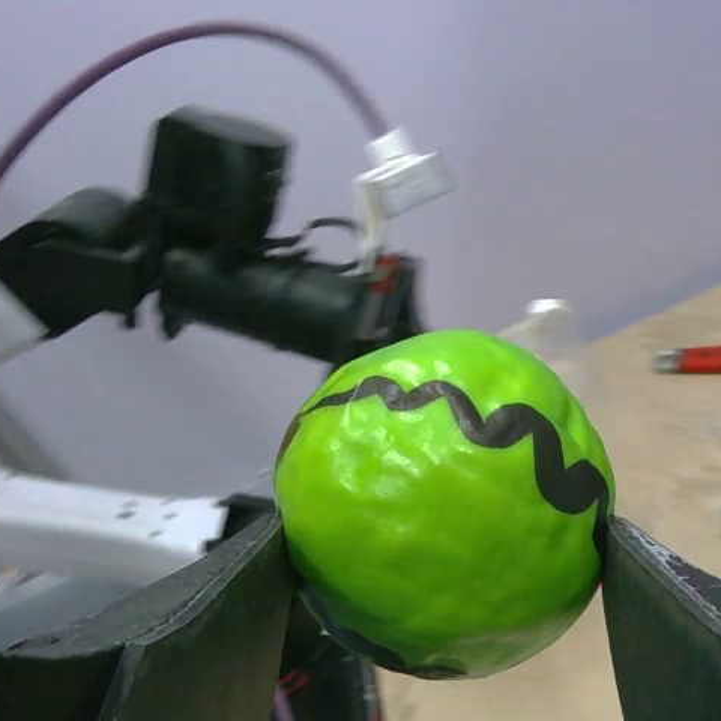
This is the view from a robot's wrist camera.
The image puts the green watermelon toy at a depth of 0.119 m.
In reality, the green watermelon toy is 0.067 m wide.
